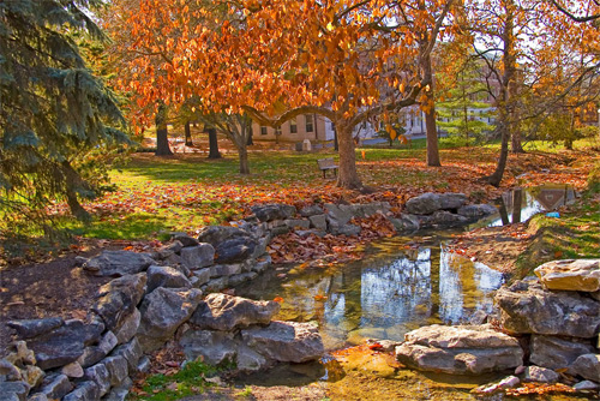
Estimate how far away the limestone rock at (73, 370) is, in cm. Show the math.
Endpoints: (60, 370), (83, 370)
Physical size ≈ 22.2 cm
Size in the image = 83 − 60 = 23 px
Focal length ≈ 540 px
Distance from the camera = focal length × physical size / size in the image = 540 × 22.2 / 23 = 521.2 cm
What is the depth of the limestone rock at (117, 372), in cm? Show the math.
Endpoints: (109, 355), (120, 383)
Physical size ≈ 31.4 cm
Size in the image = √((120 − 109)² + (383 − 355)²) = 30 px
Distance from the camera = focal length × physical size / size in the image = 540 × 31.4 / 30 = 565.2 cm
